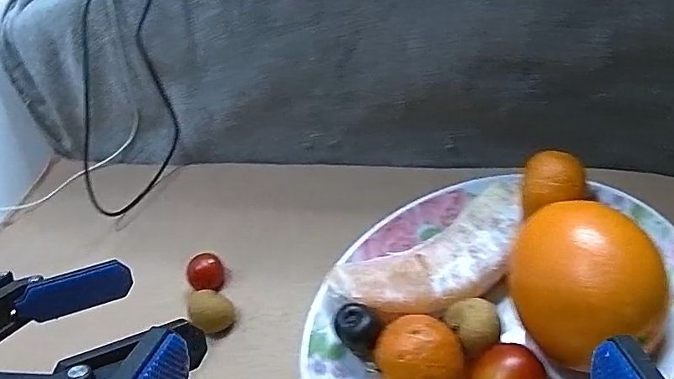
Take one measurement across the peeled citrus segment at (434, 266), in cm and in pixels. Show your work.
Physical span ≈ 8.4 cm
Opposite edges: (365, 304), (520, 220)
Apparent span = sqrt((520 - 365)^2 + (304 - 220)^2) = 176 px
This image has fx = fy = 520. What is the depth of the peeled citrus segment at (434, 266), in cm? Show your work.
Depth = focal length * physical span / apparent span = 520 * 8.4 / 176 = 24.8 cm
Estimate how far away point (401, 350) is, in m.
0.19
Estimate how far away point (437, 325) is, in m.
0.20
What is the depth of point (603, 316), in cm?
16.4
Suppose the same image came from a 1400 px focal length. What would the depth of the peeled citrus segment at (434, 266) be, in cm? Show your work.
Depth = focal length * physical span / apparent span = 1400 * 8.4 / 176 = 66.8 cm
